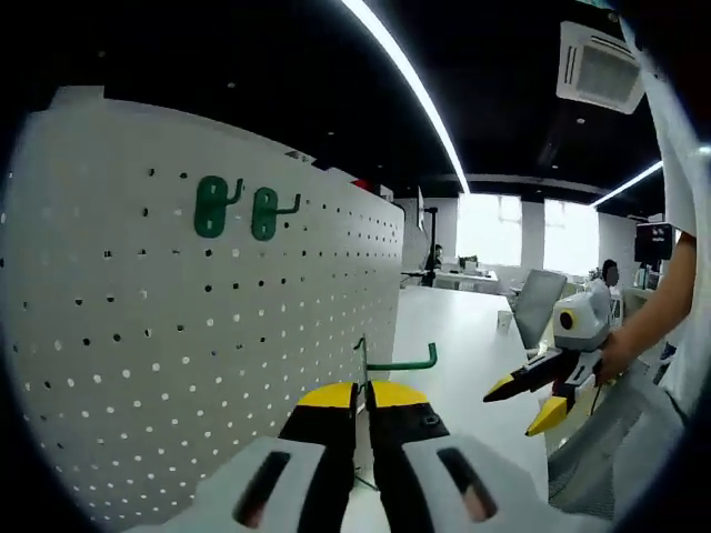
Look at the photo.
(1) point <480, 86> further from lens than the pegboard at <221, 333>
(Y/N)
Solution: Y
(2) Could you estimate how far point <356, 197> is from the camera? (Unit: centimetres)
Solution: roughly 30 centimetres
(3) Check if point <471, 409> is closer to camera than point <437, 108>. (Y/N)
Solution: Y
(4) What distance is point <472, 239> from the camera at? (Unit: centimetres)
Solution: roughly 500 centimetres
